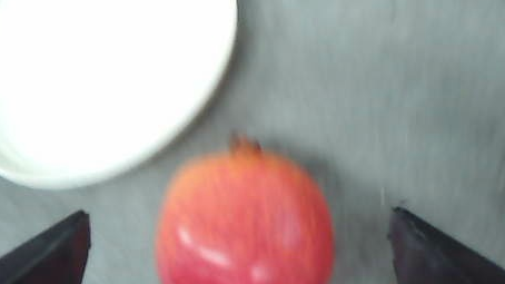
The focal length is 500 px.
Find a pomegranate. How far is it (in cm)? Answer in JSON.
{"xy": [245, 240], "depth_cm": 18.9}
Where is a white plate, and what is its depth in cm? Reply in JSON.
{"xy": [93, 45], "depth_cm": 35.3}
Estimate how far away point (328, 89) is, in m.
0.282
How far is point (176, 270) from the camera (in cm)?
19.8
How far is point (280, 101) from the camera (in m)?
0.288
